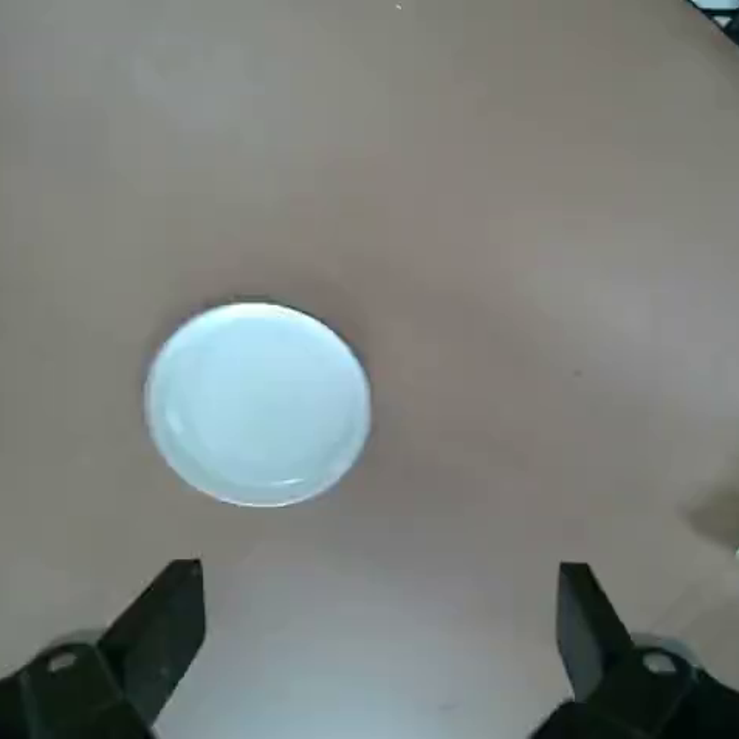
Measured sideways from the fingers, the position of the plate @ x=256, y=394 is 0.138 m to the left.
The approach depth from the fingertips to the plate is about 0.369 m.
